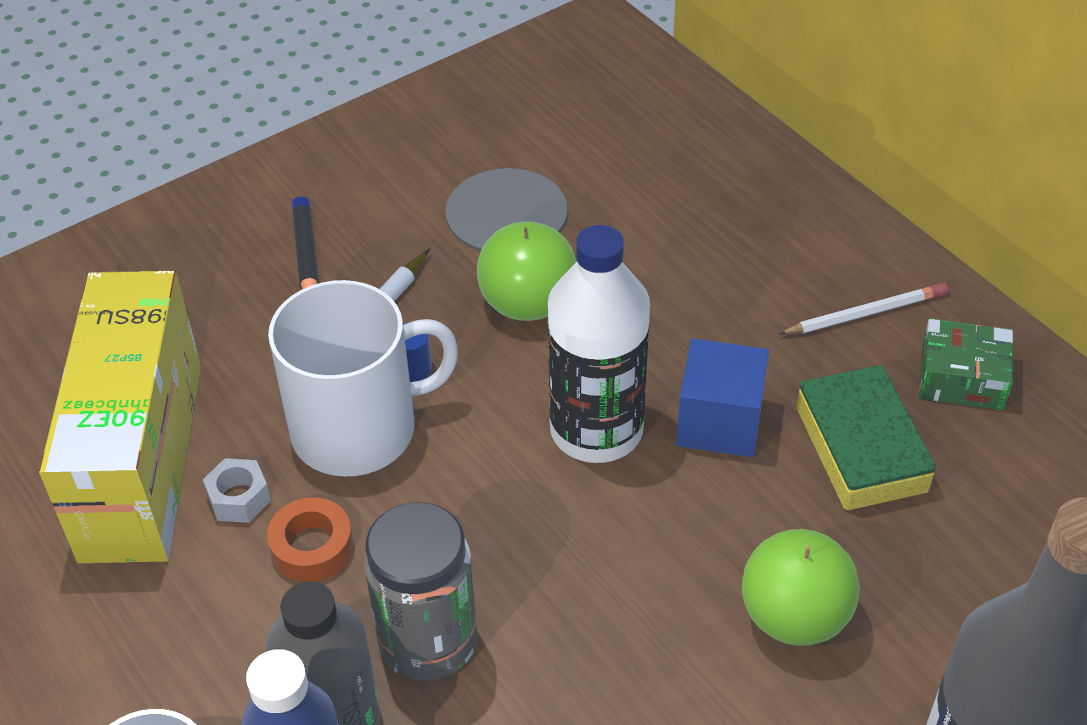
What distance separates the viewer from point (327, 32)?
113.79 inches

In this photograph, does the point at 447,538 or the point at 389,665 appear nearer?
the point at 447,538

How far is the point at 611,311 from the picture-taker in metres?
0.999

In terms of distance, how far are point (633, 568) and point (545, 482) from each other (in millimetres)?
93

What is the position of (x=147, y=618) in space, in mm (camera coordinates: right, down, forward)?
(-258, 167, 1021)

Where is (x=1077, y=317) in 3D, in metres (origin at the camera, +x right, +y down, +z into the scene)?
(0.440, -0.037, 1.293)

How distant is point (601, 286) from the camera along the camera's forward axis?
0.992 meters

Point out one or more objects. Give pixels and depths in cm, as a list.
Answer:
- mug (357, 402): 103.9 cm
- marker (304, 242): 122.9 cm

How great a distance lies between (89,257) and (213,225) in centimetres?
10.0

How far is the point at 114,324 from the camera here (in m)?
1.055

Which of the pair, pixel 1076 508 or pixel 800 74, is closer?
pixel 1076 508

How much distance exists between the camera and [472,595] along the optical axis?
3.147 feet

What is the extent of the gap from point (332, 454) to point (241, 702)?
18.4cm

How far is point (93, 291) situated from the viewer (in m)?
1.076

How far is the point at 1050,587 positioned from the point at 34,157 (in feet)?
7.512

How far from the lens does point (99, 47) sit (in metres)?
2.872

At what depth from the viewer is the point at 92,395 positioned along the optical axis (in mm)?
1014

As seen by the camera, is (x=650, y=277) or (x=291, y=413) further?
(x=650, y=277)
